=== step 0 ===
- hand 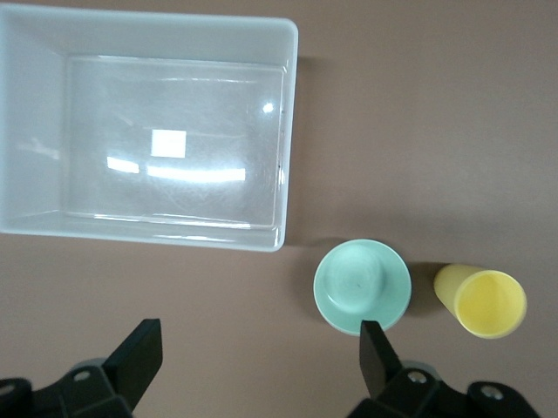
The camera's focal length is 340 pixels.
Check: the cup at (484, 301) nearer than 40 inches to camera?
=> Yes
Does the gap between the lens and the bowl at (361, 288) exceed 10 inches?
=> Yes
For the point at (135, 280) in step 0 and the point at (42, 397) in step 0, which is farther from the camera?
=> point at (135, 280) in step 0
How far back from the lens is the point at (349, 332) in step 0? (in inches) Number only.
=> 16.4
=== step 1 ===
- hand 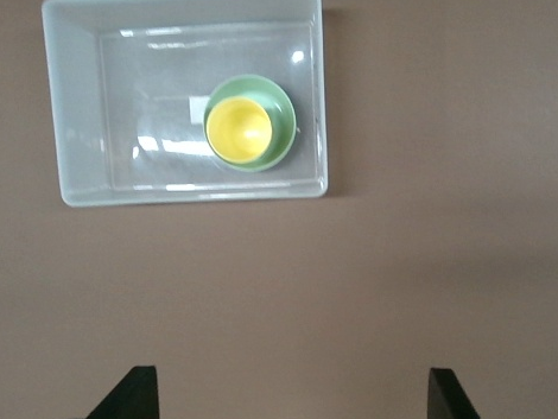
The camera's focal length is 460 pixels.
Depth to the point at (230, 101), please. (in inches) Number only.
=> 21.8
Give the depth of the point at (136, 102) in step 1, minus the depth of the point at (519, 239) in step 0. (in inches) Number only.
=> 7.9
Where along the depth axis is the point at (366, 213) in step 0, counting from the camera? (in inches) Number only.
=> 17.9
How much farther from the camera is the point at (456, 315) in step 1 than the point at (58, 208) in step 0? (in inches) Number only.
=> 6.8
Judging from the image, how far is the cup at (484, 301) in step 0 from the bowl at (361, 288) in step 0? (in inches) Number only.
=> 5.9
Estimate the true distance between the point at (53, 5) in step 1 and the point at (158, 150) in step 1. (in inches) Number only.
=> 8.1
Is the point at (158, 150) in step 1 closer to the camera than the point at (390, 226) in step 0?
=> No
